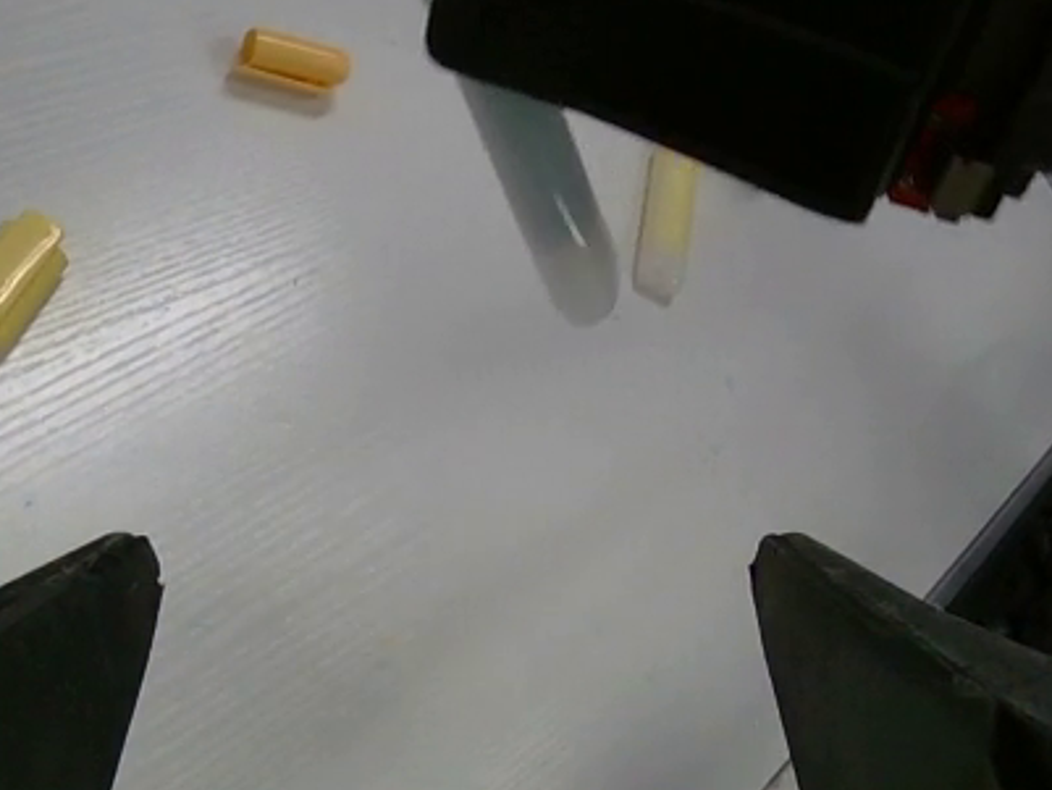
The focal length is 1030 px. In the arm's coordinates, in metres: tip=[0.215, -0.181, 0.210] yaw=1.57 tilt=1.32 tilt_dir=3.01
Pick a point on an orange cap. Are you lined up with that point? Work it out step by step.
Orange cap: at (295, 64)
Where the gripper would land, going straight down: (172, 721)
Offset right in the image ≈ 0.013 m
Offset up in the image ≈ 0.243 m
Image right, in the arm's axes = (cos(yaw), sin(yaw)) = (cos(1.57), sin(1.57)) = (0.001, 1.000)
Image up, in the arm's axes = (-sin(yaw), cos(yaw)) = (-1.000, 0.001)
Move = offset right · image right + offset up · image up = 0.013 · (0.001, 1.000) + 0.243 · (-1.000, 0.001) = (-0.243, 0.013) m
Goal = tip + move = (0.215, -0.181) + (-0.243, 0.013) = (-0.028, -0.168) m
Length of the move = √((-0.243)² + 0.013²) = 0.243 m
Lined up (within 0.02 m)? 0.243 ≥ 0.02, so no
